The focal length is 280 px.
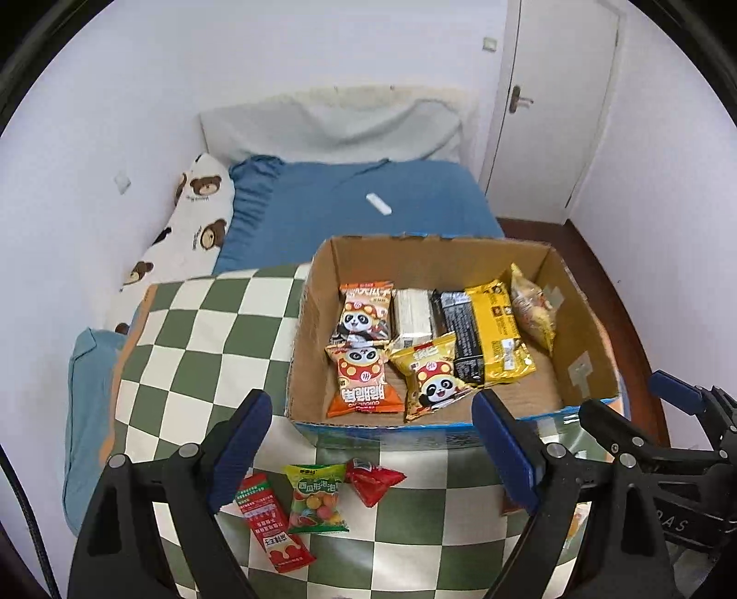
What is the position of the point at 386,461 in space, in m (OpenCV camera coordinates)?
(0.019, 0.170, 0.291)

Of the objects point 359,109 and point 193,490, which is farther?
point 359,109

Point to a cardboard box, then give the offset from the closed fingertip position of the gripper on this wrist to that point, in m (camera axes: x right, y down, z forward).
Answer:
[312,323], offset (-0.064, -0.022, 0.187)

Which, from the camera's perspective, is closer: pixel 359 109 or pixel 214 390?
pixel 214 390

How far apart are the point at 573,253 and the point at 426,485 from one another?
84.54 inches

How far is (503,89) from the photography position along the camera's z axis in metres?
1.10

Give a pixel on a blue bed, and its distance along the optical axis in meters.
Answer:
(349, 198), 1.196 meters

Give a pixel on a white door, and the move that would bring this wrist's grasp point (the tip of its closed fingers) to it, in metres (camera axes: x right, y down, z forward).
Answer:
[552,102], offset (1.114, -1.312, 0.958)

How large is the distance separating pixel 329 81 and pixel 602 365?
1583 millimetres

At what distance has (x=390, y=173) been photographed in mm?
1322

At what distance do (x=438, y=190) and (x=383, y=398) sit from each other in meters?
1.19

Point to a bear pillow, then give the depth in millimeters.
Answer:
[193, 221], 998 millimeters

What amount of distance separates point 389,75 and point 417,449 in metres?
1.58

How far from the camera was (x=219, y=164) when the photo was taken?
115.9 centimetres

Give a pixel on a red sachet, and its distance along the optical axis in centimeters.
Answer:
[271, 521], 25.1 centimeters

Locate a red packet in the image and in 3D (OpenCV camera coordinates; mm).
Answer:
[373, 479], at (4, 184, 272)

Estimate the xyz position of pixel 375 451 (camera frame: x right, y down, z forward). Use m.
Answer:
(0.007, 0.159, 0.298)

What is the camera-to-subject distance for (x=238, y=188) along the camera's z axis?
1234 millimetres

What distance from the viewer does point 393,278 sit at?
1.358 feet

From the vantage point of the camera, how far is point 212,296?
0.43 m

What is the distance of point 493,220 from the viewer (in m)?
1.11

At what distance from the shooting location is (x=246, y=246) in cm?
102.1
